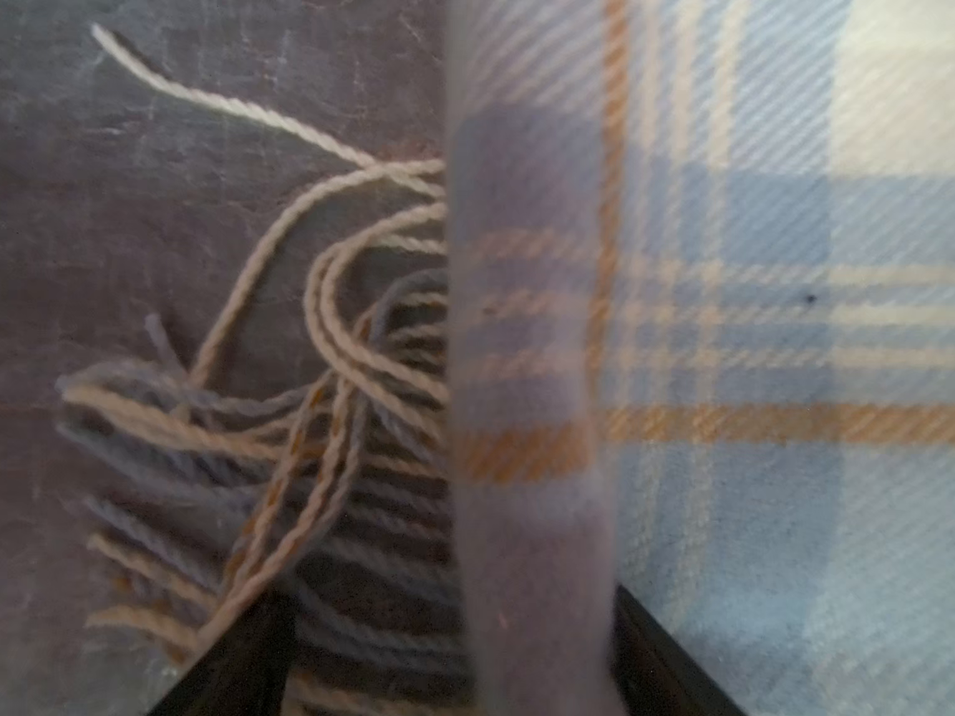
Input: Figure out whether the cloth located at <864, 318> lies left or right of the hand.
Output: Right
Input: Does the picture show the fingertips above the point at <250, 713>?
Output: Yes
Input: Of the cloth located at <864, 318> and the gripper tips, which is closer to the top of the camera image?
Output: The cloth located at <864, 318>
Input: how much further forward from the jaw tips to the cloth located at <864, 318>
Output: 0.6 inches
